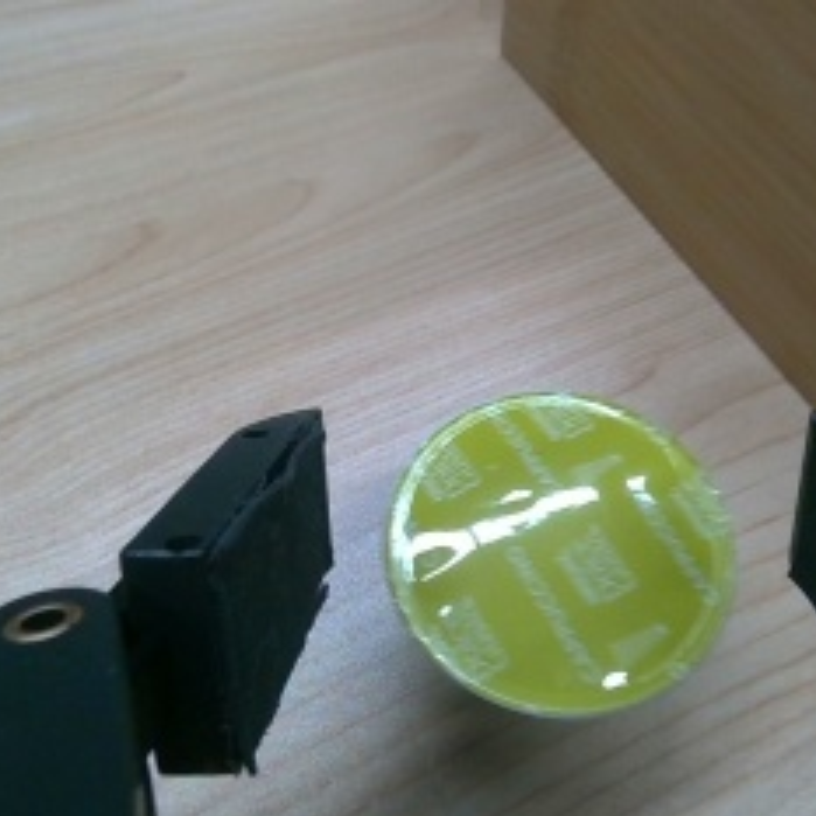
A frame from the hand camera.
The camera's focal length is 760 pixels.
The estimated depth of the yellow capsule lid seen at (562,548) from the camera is 0.114m.
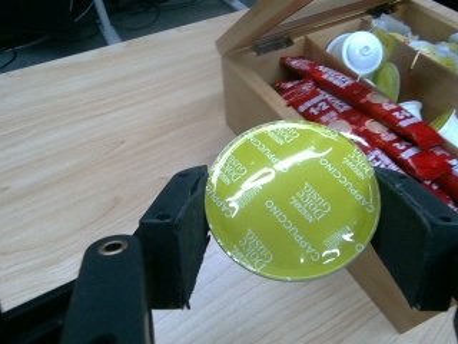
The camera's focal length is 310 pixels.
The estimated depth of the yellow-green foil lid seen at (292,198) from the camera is 0.083m.
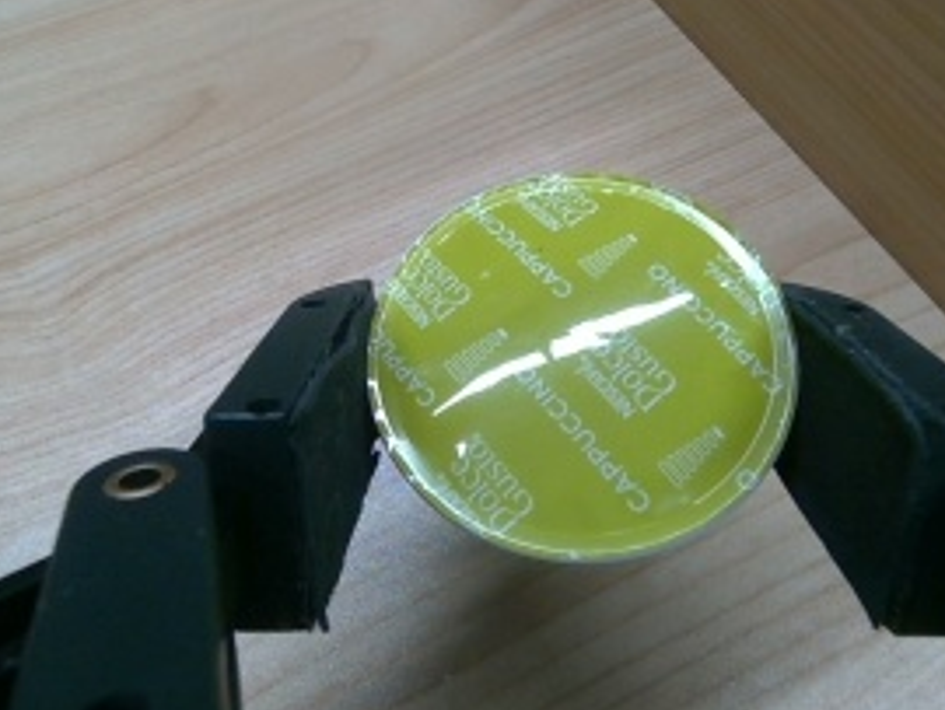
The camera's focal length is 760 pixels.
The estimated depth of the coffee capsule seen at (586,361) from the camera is 0.082m.
